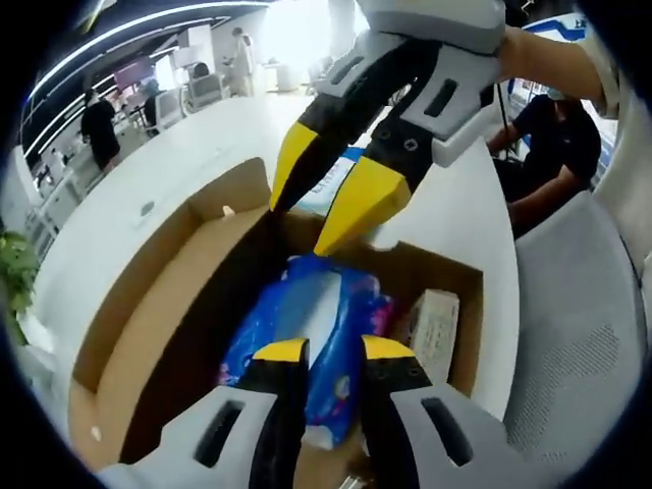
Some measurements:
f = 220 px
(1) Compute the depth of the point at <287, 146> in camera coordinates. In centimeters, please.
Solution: 10.0 centimeters
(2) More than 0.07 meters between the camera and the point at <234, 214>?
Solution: yes
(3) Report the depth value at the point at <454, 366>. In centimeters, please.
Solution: 9.8 centimeters
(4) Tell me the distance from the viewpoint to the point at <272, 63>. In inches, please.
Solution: 120.3 inches
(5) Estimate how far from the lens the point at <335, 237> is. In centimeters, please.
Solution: 8.8 centimeters
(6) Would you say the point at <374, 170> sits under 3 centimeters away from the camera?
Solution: no
